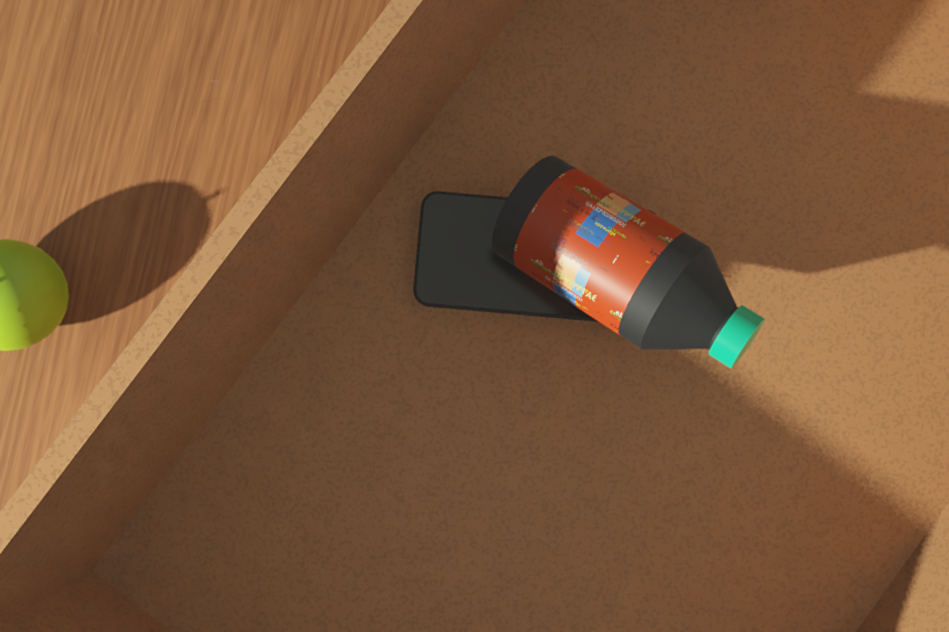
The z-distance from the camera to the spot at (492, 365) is 517 millimetres.
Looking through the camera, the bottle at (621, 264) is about 430 millimetres away.
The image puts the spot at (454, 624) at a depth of 510 millimetres.
